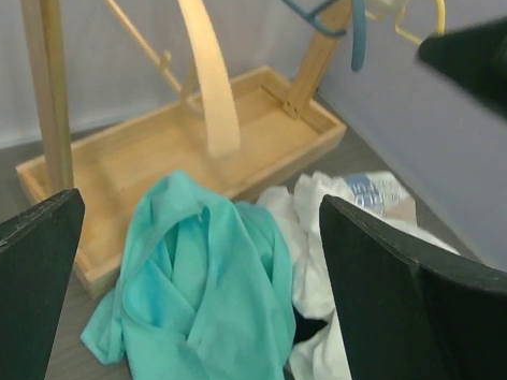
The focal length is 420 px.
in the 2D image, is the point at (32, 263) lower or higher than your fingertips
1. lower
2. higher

1. lower

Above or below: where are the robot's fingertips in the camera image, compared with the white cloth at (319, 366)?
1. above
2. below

1. above

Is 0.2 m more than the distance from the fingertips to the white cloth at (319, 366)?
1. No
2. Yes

1. No

